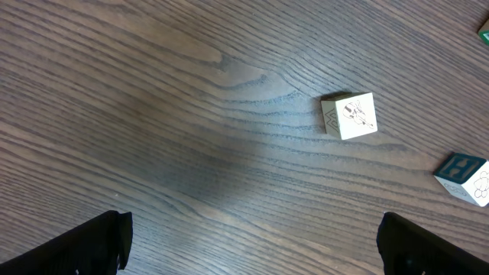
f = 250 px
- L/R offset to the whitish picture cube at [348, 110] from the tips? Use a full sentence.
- The lateral move that lines the hand up with the whitish picture cube at [348, 110] is 7.9 cm right.
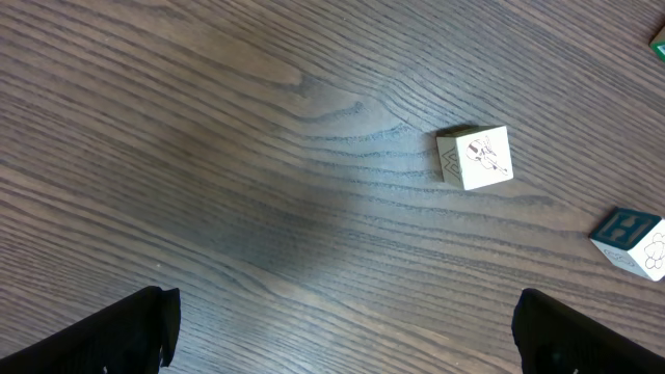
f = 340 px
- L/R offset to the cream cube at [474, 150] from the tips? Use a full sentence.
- The lateral move that lines the hand up with the cream cube at [474, 150] is 7.9 cm right.
